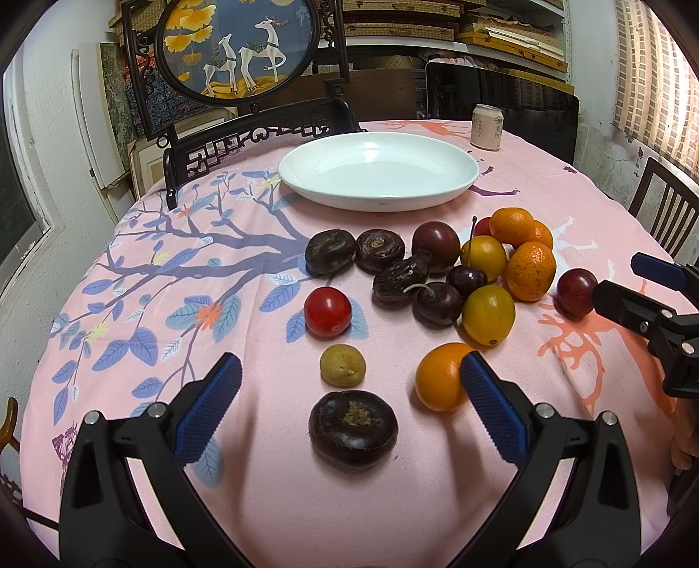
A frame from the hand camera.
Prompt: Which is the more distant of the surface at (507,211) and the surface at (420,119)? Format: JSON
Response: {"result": "surface at (420,119)"}

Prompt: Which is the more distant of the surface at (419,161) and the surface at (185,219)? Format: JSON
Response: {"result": "surface at (419,161)"}

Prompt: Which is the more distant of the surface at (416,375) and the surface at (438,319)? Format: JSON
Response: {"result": "surface at (438,319)"}

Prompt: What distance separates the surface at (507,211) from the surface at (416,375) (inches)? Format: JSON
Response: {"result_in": 5.7}

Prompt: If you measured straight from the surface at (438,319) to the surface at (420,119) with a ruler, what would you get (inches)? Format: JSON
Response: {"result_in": 48.7}

